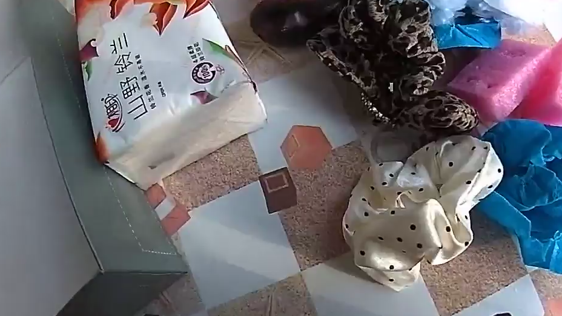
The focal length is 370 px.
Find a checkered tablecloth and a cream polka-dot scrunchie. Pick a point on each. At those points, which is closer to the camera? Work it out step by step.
Checkered tablecloth: at (287, 284), depth ≈ 23.1 cm
Cream polka-dot scrunchie: at (418, 211), depth ≈ 17.4 cm
Depths: 17.4 < 23.1
Closer to the camera: cream polka-dot scrunchie
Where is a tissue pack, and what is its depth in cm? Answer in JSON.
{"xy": [154, 54], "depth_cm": 19.2}
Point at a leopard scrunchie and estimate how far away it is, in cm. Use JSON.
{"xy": [387, 60], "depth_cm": 21.5}
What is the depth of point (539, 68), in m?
0.213
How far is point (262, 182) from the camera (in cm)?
24.6
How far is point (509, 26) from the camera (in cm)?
22.8
